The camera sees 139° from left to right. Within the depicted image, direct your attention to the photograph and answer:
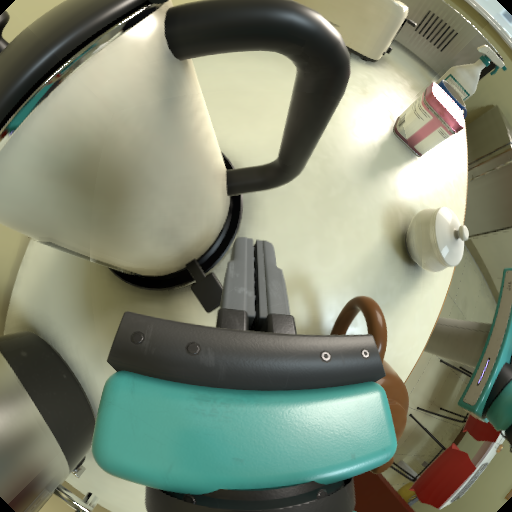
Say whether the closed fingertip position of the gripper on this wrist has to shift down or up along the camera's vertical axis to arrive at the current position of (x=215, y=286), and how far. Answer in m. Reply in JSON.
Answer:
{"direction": "down", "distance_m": 0.023}

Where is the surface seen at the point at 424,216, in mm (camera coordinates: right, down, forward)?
(216, -51, 208)

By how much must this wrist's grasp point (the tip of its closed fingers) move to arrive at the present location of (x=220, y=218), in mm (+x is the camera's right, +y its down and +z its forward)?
(-26, -36, 46)

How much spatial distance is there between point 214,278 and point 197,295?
0.022 m

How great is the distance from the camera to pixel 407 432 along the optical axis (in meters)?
1.008

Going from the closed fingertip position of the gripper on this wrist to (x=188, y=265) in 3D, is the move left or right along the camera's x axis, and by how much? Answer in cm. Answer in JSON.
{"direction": "left", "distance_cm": 5.6}

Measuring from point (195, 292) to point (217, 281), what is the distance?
0.88 inches

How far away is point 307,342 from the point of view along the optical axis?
0.067 metres

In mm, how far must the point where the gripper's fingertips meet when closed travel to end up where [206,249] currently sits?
76

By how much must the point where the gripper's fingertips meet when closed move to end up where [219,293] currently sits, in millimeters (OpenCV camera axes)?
(-28, 29, 52)

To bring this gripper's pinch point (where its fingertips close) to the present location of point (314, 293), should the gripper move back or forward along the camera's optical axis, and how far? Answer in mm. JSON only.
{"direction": "forward", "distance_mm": 101}

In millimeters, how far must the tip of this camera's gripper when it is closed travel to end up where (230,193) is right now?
78

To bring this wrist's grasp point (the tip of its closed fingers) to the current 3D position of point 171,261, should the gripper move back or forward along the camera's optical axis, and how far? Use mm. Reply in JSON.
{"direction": "forward", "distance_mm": 23}

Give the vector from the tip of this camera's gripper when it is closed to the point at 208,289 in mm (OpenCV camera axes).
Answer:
(-37, 25, 51)

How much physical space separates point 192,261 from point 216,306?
45 millimetres

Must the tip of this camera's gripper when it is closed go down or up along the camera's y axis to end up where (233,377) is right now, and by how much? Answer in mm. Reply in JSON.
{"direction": "down", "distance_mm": 30}

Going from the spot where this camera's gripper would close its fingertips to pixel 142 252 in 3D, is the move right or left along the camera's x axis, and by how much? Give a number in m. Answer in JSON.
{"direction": "left", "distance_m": 0.063}

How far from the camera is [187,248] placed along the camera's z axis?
0.153 metres

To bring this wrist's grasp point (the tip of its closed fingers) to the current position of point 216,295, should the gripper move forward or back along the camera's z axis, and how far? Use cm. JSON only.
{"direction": "forward", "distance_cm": 5.1}

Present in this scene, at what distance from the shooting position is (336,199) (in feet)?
0.812
